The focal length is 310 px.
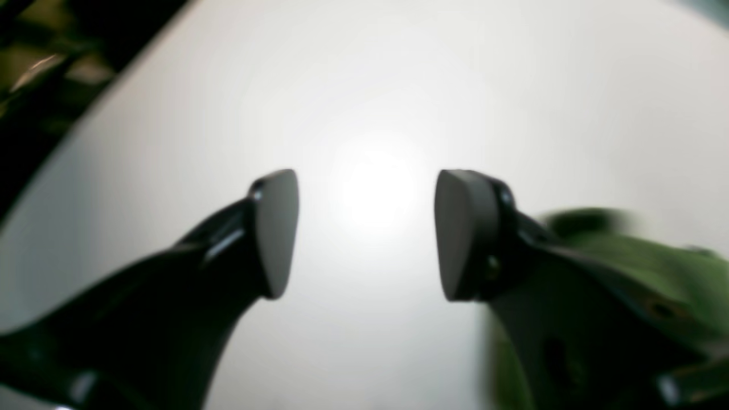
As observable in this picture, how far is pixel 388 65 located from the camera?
0.37m

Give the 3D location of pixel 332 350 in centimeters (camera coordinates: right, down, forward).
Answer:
(-2.9, 10.9, 23.7)

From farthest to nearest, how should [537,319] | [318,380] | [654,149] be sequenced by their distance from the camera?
[654,149], [318,380], [537,319]

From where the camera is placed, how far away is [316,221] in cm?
28.5

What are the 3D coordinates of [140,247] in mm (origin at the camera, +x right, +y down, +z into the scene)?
(-203, 35, 272)

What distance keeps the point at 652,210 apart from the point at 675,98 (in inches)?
6.47

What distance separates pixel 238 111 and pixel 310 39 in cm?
14.0

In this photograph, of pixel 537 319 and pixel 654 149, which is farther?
pixel 654 149

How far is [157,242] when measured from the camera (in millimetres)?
274

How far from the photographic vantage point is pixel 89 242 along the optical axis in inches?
10.75

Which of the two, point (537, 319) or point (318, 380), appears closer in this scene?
point (537, 319)

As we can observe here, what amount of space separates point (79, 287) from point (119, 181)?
0.10m

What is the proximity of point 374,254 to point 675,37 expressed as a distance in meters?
0.50

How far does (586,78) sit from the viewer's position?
0.36m

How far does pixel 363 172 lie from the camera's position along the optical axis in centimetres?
30.9

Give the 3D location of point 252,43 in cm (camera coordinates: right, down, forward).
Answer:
(-15.0, -20.9, 39.0)

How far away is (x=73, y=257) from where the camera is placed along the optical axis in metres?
0.27

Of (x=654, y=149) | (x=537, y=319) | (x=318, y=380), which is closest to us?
(x=537, y=319)

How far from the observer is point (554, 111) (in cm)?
34.3

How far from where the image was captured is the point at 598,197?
29.7 cm

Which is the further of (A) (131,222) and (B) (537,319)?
(A) (131,222)

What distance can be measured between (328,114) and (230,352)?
0.25 meters
